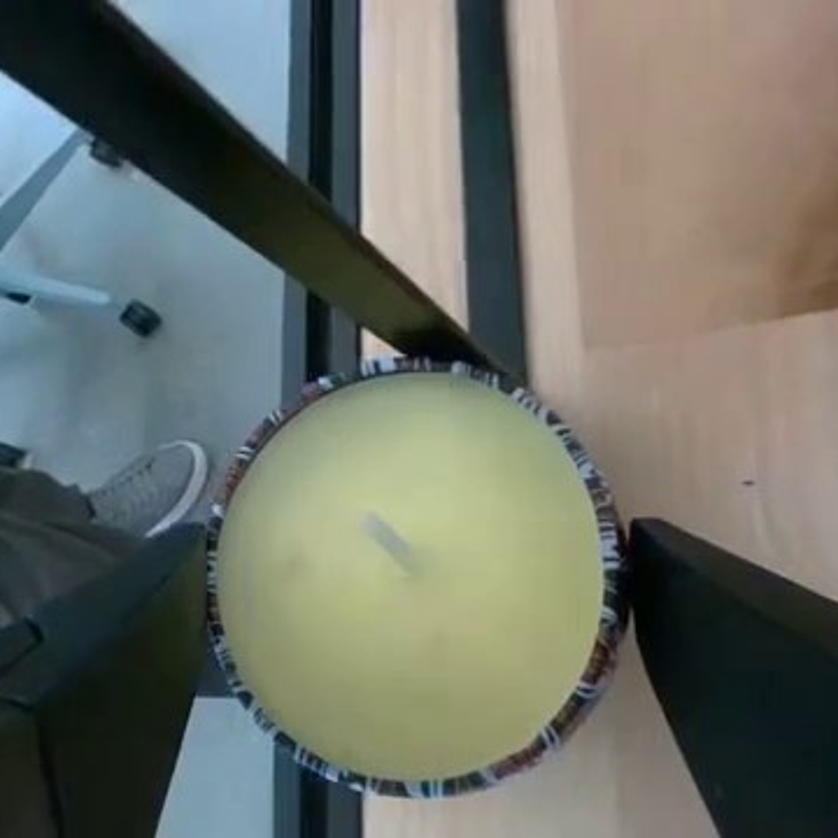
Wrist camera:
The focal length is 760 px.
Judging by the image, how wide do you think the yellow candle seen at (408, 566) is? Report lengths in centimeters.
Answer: About 4.9 centimeters.
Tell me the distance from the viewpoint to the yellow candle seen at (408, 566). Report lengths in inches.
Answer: I'd estimate 3.7 inches.
